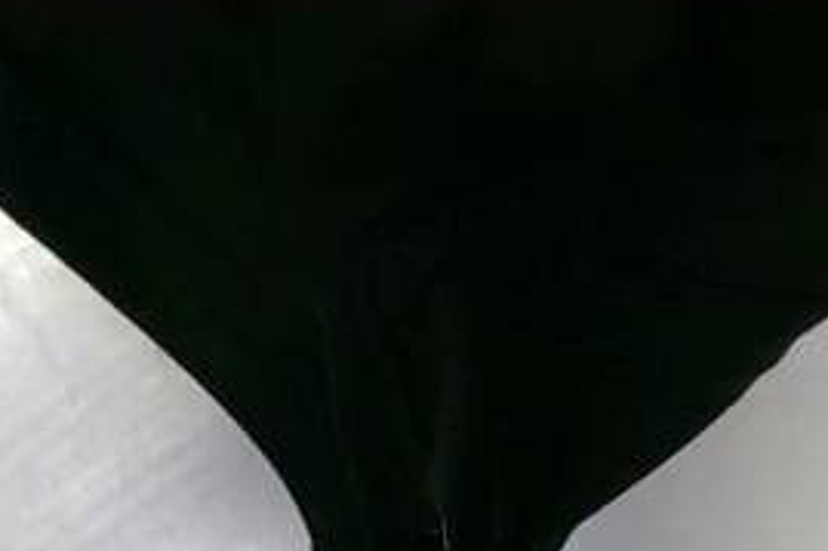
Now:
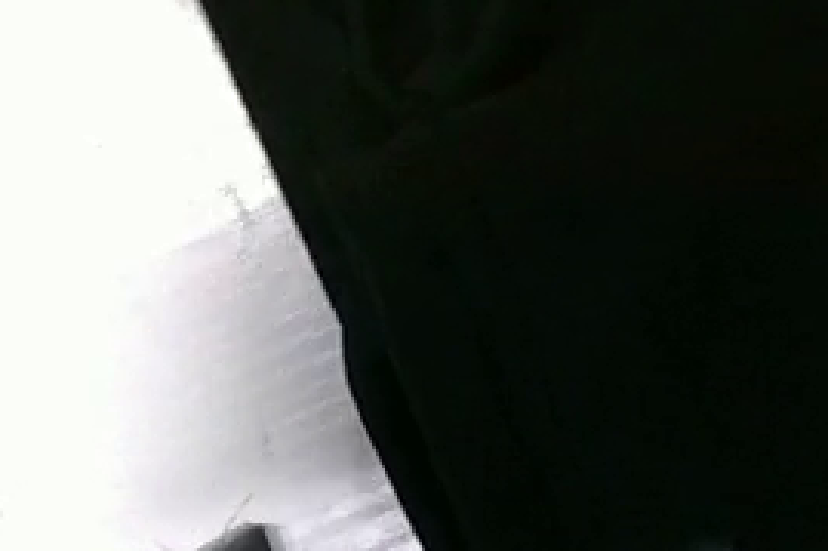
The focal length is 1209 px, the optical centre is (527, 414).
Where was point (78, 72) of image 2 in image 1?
out of view
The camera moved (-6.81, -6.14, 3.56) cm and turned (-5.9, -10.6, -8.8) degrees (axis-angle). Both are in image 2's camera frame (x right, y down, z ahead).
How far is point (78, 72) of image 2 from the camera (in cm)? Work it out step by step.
Same point in image 1: out of view, so can't triangulate
Estimated depth ≈ 16.0 cm
